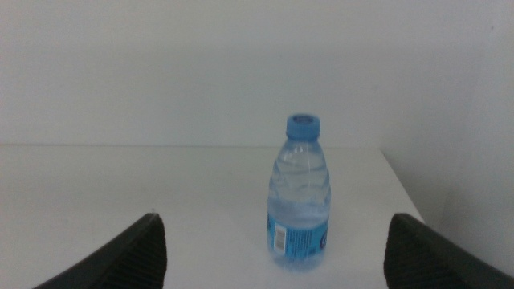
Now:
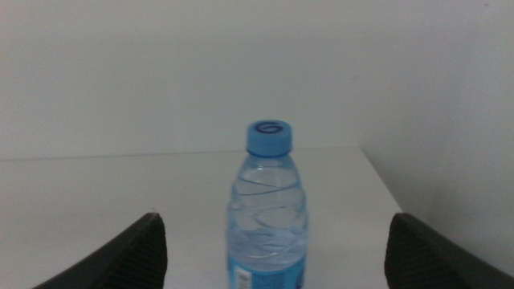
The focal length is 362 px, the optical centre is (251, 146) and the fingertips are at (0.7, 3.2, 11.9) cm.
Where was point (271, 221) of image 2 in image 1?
[303, 194]
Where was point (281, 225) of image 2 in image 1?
[310, 197]
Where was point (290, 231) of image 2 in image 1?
[317, 202]
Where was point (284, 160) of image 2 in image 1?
[314, 145]
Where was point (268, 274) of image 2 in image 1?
[299, 229]
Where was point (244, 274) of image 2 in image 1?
[281, 229]
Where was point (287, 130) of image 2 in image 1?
[317, 122]
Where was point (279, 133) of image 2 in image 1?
[310, 124]
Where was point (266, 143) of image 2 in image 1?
[301, 130]
